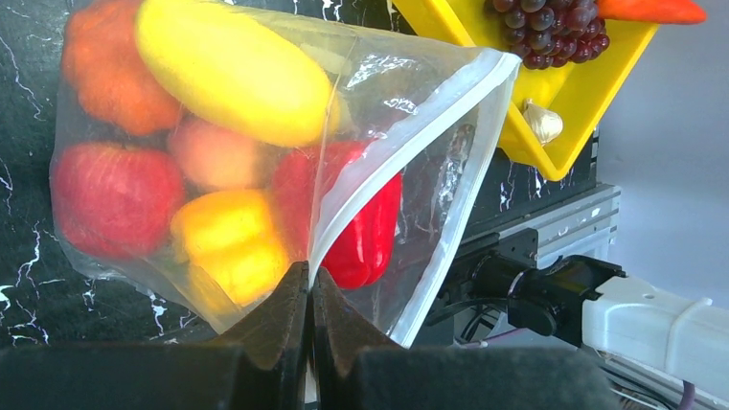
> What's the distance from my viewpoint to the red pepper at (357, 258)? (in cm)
The red pepper at (357, 258) sits about 23.3 cm away.
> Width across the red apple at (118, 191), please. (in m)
Around 0.067 m, I'd say.
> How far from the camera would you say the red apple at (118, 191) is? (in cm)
Close to 22.9 cm.
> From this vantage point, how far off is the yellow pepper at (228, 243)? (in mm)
Close to 209 mm.
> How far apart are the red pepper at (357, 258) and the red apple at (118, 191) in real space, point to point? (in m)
Just about 0.139 m.
